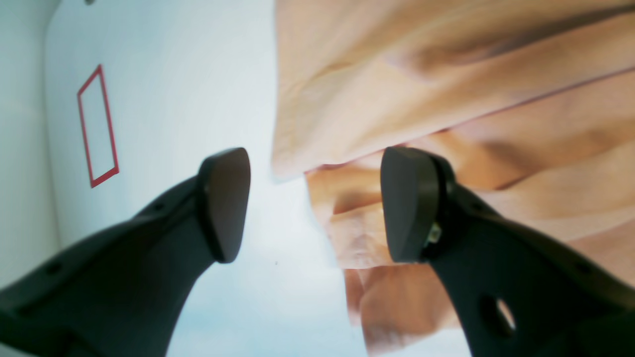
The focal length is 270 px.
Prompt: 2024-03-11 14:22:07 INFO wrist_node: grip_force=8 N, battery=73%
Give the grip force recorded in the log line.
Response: 8 N

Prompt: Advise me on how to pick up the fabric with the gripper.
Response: Pinch a raised fold or a loose edge gently between the fingers, then lift slowly so the cloth doesn't slip out.

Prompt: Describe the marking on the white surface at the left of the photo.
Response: It is a thin red outline of a narrow rectangle, with the white surface showing inside it.

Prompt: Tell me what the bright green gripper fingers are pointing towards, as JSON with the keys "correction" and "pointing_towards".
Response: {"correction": "The gripper fingers are dark grey or black, not bright green.", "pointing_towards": "a peach-coloured cloth on a white surface"}

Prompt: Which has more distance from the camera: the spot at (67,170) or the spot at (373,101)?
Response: spot at (67,170)

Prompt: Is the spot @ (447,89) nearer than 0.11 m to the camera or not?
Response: no

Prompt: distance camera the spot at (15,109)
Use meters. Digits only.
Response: 0.461

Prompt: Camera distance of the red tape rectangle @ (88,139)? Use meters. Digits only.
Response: 0.409

